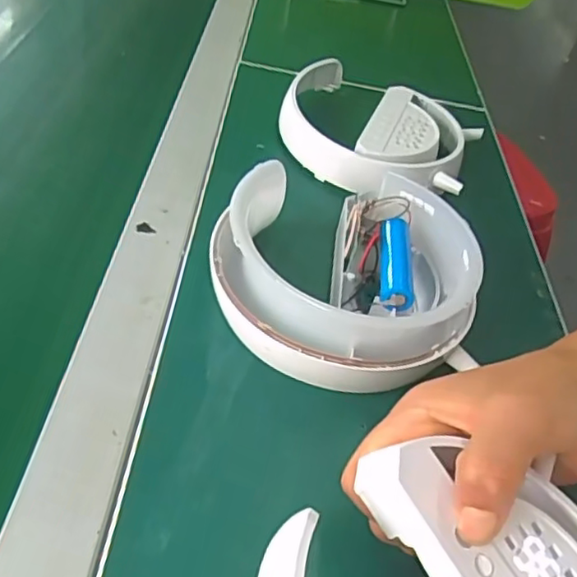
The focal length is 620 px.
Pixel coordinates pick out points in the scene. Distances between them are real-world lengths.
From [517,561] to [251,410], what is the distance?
13.9 cm

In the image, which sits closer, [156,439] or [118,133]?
[156,439]

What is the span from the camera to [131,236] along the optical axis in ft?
1.288

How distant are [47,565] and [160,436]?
2.82 inches

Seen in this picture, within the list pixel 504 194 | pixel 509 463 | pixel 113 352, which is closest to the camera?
pixel 509 463

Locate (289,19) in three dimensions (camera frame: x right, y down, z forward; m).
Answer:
(0.002, -0.349, 0.807)

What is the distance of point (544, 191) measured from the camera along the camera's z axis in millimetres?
1028

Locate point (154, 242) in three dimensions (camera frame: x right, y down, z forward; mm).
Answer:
(-84, -29, 393)

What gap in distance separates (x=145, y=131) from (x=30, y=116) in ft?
0.777

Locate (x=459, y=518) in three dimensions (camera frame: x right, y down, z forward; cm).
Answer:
(6.1, 8.2, 22.4)

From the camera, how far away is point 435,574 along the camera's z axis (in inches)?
8.91

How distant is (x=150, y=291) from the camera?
0.361 metres

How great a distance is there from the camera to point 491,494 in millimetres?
211

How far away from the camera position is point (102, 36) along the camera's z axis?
1264 millimetres

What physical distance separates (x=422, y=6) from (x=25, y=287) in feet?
2.318

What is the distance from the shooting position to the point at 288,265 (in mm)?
395

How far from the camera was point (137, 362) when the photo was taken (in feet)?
1.064

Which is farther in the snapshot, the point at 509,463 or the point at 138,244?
the point at 138,244

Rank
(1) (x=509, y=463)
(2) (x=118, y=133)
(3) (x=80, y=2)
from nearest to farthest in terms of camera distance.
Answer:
(1) (x=509, y=463), (3) (x=80, y=2), (2) (x=118, y=133)

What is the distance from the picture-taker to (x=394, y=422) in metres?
0.263

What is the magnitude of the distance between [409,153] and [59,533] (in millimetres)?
349

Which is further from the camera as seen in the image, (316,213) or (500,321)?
(316,213)

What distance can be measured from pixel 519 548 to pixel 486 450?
0.047 metres
